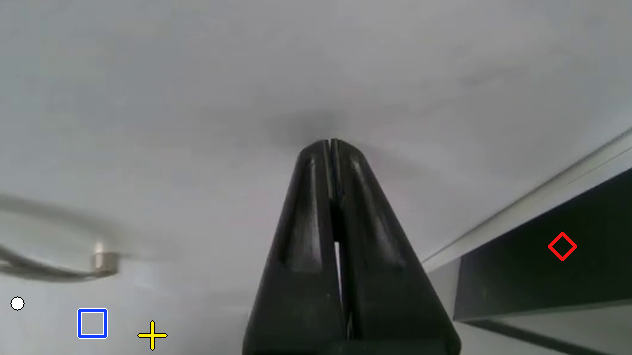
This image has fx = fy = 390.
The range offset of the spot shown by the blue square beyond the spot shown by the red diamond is 37.9cm.
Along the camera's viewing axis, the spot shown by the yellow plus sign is 87.1cm out.
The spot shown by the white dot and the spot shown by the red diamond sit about 111.2cm from each other.
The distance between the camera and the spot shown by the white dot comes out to 88.9cm.
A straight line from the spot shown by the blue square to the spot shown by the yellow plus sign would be 14.4cm long.
